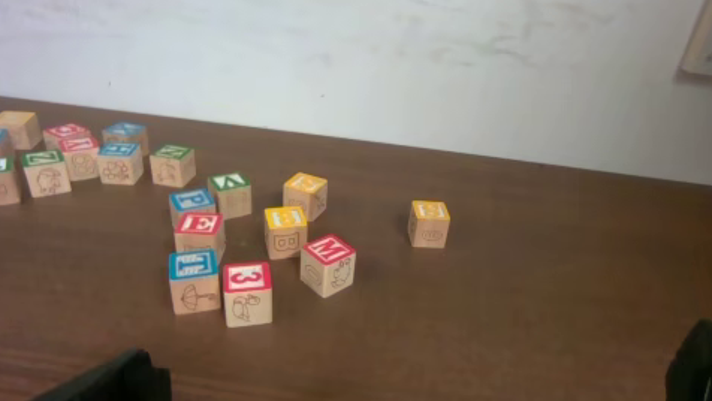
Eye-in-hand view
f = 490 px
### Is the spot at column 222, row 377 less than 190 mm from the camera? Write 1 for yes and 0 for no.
0

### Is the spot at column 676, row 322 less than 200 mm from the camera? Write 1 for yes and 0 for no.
0

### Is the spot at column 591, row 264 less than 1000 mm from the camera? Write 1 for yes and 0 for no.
1

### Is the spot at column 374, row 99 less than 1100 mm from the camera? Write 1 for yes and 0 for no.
1

